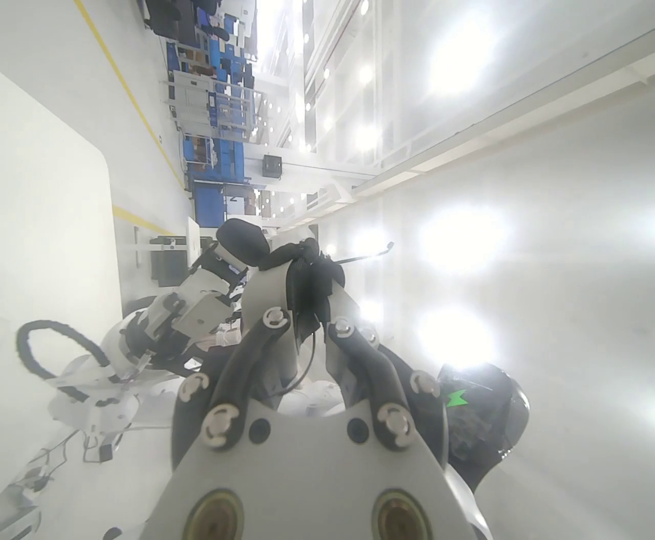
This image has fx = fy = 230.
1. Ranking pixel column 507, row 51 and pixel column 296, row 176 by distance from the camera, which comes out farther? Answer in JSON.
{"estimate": "pixel column 296, row 176"}
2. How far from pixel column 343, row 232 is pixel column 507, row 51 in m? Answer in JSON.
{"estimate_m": 3.42}
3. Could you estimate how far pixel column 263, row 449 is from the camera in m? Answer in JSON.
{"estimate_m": 0.06}
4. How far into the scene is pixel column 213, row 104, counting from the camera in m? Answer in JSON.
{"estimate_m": 4.57}
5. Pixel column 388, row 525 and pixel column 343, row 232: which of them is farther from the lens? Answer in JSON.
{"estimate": "pixel column 343, row 232"}
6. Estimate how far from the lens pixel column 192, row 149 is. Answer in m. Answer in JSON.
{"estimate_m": 4.93}
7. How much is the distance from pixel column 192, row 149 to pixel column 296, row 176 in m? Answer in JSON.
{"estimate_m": 2.43}
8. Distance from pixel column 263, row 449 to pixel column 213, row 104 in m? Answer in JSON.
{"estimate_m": 5.96}
